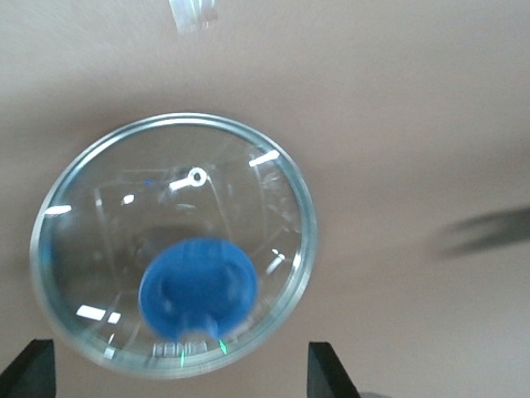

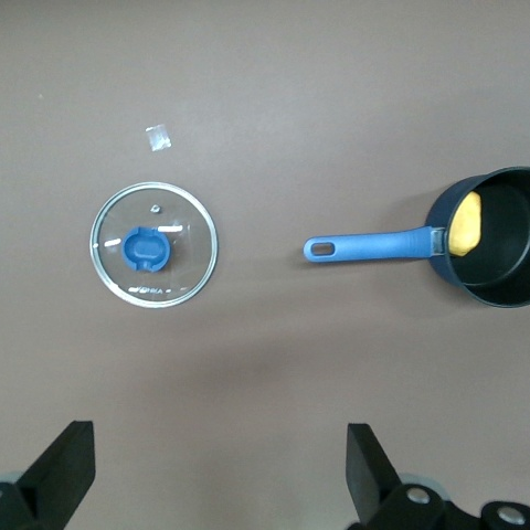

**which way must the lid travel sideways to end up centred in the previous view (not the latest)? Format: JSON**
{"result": "right"}

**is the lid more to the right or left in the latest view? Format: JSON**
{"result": "left"}

